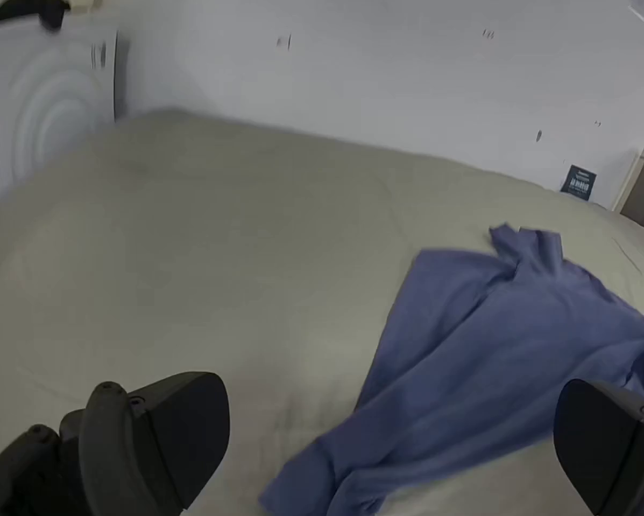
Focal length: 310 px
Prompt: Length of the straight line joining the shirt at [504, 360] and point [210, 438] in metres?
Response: 0.303 m.

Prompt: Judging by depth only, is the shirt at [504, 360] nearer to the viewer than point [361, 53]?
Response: Yep.

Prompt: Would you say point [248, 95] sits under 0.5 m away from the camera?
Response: Nope.

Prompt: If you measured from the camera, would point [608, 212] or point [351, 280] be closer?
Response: Point [351, 280].

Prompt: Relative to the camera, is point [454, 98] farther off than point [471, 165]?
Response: Nope.

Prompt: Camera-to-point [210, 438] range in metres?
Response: 0.080 m.

